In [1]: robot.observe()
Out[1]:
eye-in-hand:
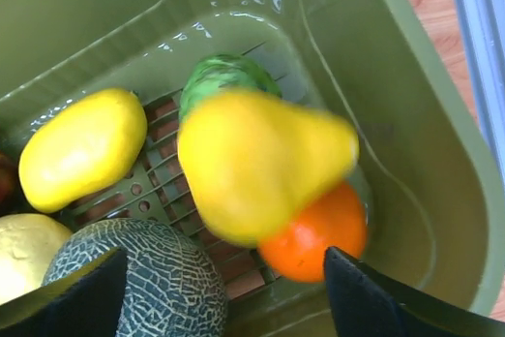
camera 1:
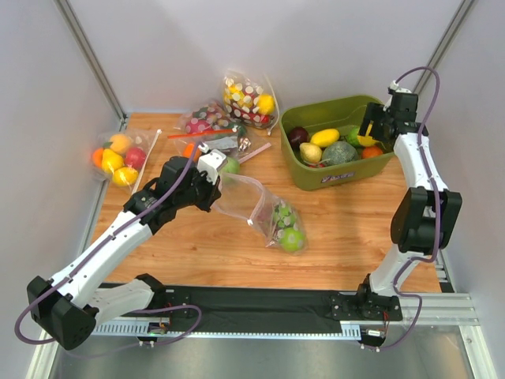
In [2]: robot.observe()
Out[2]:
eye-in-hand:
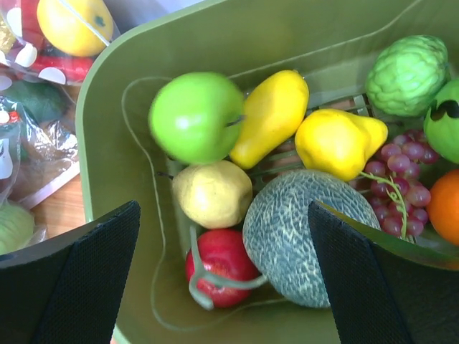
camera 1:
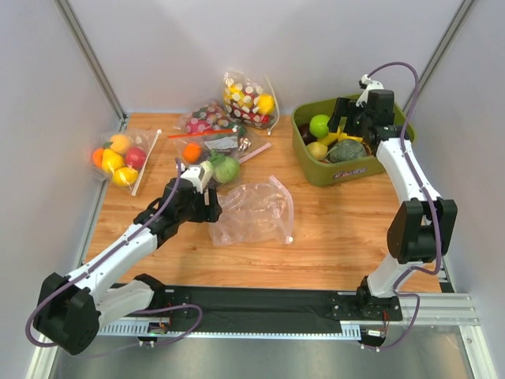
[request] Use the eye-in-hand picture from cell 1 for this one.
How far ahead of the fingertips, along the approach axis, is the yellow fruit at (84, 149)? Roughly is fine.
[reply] 5 inches
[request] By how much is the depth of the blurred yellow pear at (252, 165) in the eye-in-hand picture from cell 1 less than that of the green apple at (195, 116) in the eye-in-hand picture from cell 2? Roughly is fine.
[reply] 1 inch
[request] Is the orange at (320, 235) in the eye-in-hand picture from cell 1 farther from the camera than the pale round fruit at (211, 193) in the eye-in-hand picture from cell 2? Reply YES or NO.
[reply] NO
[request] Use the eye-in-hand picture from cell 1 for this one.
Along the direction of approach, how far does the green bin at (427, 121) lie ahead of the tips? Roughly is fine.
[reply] 2 inches
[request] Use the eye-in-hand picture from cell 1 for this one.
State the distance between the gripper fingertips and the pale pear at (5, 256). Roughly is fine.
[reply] 7 inches
